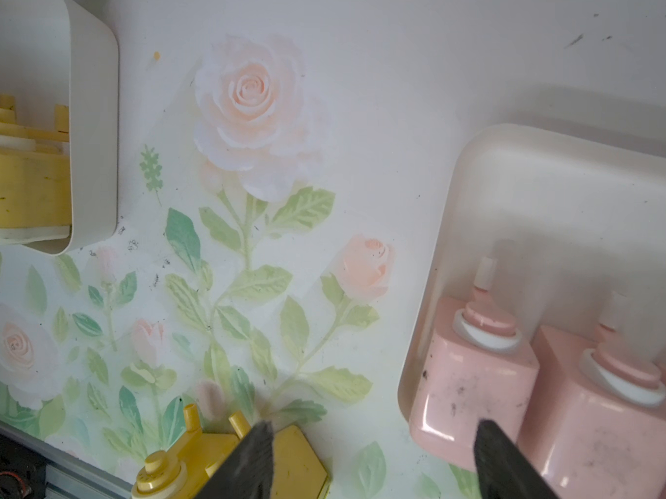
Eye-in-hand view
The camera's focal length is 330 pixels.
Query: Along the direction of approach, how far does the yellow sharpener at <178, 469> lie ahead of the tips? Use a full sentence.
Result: The fingertips would draw even with the yellow sharpener at <178, 469> after a forward move of 8.9 cm.
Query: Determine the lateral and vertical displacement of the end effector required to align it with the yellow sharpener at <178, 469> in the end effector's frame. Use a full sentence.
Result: To center the yellow sharpener at <178, 469> on the tool axis, the gripper moves 15.0 cm to the left and 16.5 cm down.
